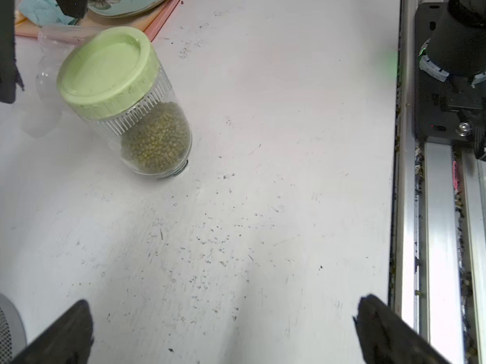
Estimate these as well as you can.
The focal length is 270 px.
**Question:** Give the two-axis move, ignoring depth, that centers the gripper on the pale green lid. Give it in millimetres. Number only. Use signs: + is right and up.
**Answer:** [-88, +49]

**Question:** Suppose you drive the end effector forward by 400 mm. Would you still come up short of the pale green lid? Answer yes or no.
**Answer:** no

